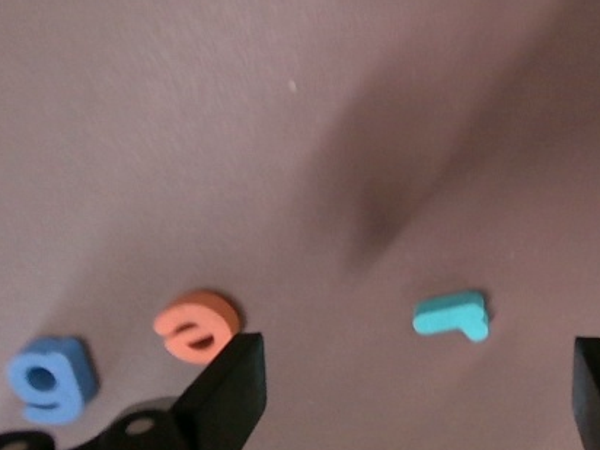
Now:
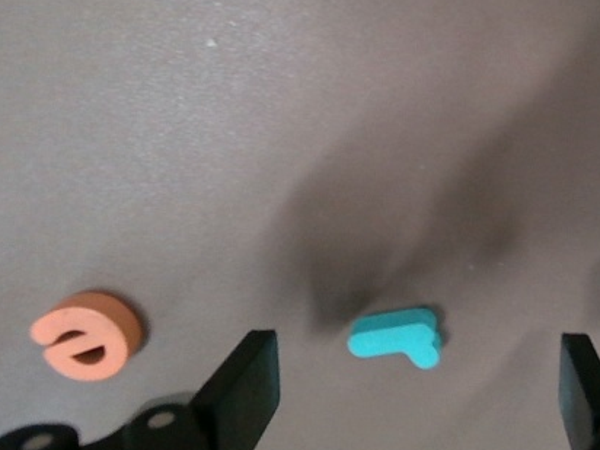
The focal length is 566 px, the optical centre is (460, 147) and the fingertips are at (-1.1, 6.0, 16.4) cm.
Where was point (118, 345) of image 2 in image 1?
[223, 333]
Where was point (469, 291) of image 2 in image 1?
[510, 275]
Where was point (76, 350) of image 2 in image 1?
[190, 339]
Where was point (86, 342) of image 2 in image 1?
[198, 332]
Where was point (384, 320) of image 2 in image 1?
[441, 302]
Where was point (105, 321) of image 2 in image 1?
[212, 314]
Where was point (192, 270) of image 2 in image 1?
[274, 265]
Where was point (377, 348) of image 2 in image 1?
[437, 326]
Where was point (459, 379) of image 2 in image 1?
[505, 347]
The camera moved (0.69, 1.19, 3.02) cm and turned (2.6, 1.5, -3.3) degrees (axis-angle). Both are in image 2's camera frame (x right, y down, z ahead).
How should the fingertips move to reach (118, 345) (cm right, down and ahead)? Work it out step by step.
Match in image 1: (223, 333)
Lens distortion: small
Corrected for the turn = (223, 333) rotated by (-2.6, -1.5, 3.3) degrees = (190, 349)
Parallax in x = 190 - 118 = 72 px
Pixels from centre = 190 - 460 = -270 px
Depth = (focal length * move right - pixels from centre * move ahead) / parallax = (566 * 0.69 - (-270) * 3.02) / 72 = (390.54 - (-815.4)) / 72 = 1205.94 / 72 = 16.7 cm
Right of the camera ~ -10.2 cm
Down from the camera ~ 6.0 cm
From the fingertips = (right, down, depth) - fingertips = (-10.2, 6.0, 16.7) - (-1.1, 6.0, 16.4) = (-9.1, 0.0, 0.3) cm
Between the fingers? no
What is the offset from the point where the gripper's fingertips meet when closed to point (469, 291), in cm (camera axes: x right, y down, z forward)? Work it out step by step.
Match in image 1: (510, 275)
Lens distortion: small
Corrected for the turn = (510, 275) rotated by (-2.6, -1.5, 3.3) degrees = (487, 304)
Parallax in x = 487 - 469 = 18 px
Pixels from centre = 487 - 460 = 27 px
Depth = (focal length * move right - pixels from centre * move ahead) / parallax = (566 * 0.69 - 27 * 3.02) / 18 = (390.54 - 81.54) / 18 = 309 / 18 = 17.2 cm
Right of the camera = (x - centre x) * depth / focal length = (469 - 460) * 17.2 / 566 = 0.3 cm
Down from the camera = (y - centre y) * depth / focal length = (291 - 147) * 17.2 / 566 = 4.4 cm
From the fingertips = (right, down, depth) - fingertips = (0.3, 4.4, 17.2) - (-1.1, 6.0, 16.4) = (1.4, -1.6, 0.8) cm
Between the fingers? maybe
